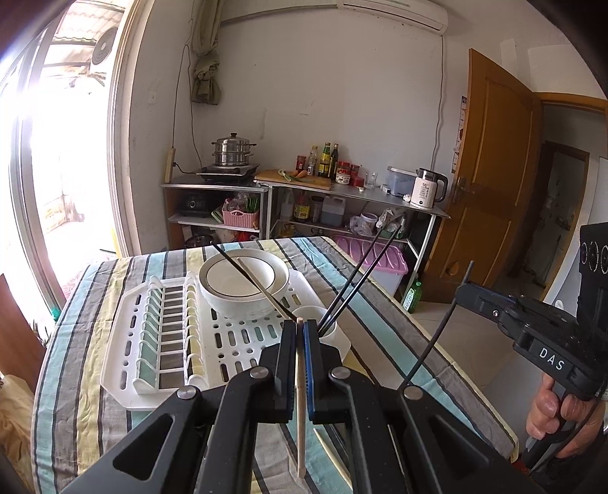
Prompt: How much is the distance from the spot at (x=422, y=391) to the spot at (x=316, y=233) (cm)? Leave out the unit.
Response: 172

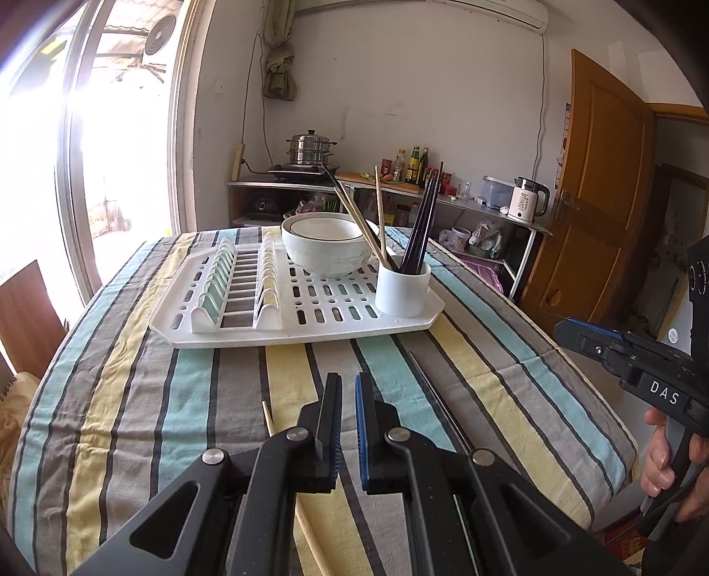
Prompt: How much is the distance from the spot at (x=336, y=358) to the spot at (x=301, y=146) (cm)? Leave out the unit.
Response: 146

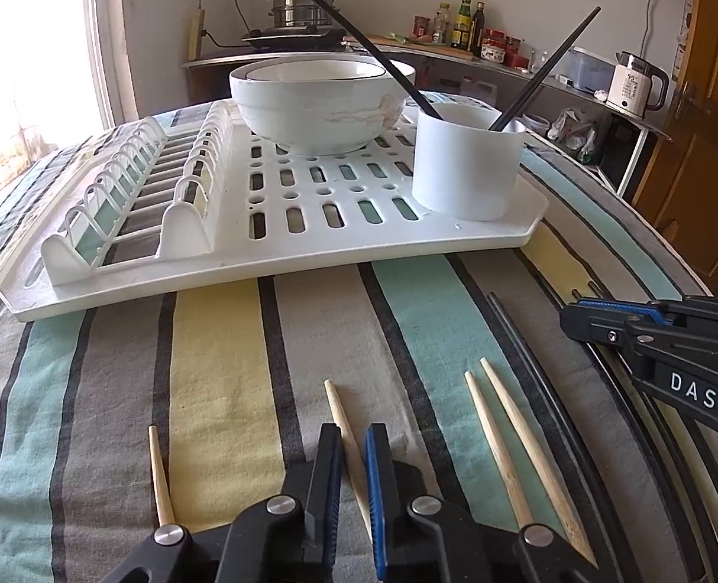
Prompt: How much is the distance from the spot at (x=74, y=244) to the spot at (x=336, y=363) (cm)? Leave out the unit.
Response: 20

